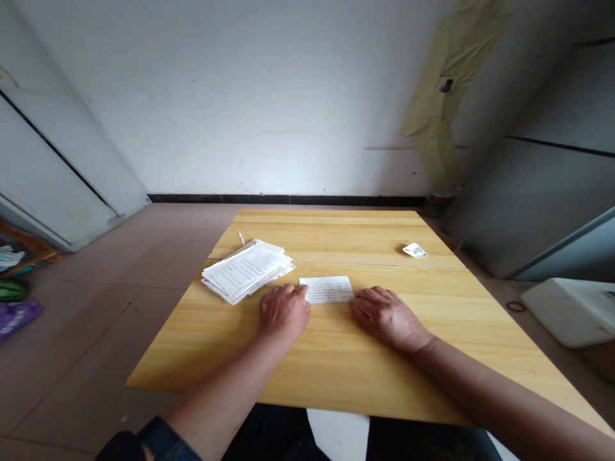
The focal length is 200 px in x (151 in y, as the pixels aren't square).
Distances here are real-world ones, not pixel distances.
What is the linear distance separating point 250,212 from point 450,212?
1273 millimetres

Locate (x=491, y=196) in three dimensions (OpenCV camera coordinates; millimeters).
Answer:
(932, -230, 1129)

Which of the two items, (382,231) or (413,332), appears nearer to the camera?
(413,332)

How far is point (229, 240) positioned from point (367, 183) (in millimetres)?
1343

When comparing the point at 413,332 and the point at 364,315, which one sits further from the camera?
the point at 364,315

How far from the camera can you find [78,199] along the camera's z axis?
1.18 meters

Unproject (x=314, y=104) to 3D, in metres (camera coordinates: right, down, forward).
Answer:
(0.038, -1.027, 1.223)

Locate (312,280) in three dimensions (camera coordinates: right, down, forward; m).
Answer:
(0.009, 0.142, 0.435)

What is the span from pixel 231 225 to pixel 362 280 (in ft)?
1.39

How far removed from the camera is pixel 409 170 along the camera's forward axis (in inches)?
59.92

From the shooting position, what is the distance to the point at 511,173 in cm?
104.0

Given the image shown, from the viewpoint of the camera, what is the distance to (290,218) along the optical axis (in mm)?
656

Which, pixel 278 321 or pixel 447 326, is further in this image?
pixel 447 326

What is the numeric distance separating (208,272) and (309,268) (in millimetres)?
220

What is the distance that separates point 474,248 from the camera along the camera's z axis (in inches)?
45.86

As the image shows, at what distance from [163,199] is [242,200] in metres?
0.83

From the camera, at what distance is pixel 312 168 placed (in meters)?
1.51

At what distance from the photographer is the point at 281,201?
1.76 metres

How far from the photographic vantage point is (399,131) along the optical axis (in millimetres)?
1309

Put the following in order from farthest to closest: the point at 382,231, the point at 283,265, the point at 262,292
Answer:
the point at 382,231 > the point at 283,265 > the point at 262,292

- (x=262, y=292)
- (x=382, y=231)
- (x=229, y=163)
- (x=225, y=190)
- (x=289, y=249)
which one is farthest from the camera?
(x=225, y=190)

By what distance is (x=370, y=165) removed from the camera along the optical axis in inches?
58.70

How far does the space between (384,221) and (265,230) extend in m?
0.37
